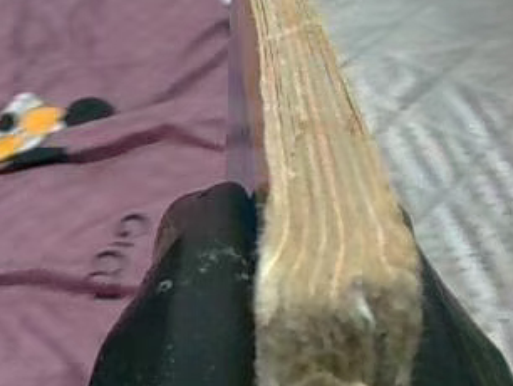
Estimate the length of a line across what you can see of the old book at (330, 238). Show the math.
Physical size ≈ 1.5 cm
Edges: (261, 243), (411, 234)
Size in the image = sqrt((411 - 261)^2 + (243 - 234)^2) = 150 px
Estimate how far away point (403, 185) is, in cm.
62.7
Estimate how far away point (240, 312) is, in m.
0.068
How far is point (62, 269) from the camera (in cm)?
50.4
